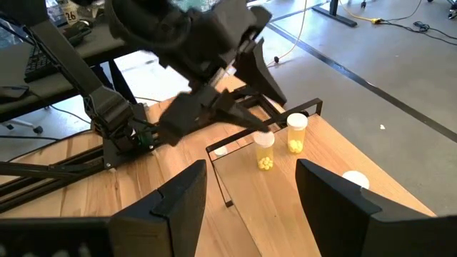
Looking at the image, how far left or right of the fingertips is the yellow medicine bottle at x=297, y=120?
Right 0.075 m.
How far does the camera sit from the yellow medicine bottle at x=297, y=120?
0.308 m.
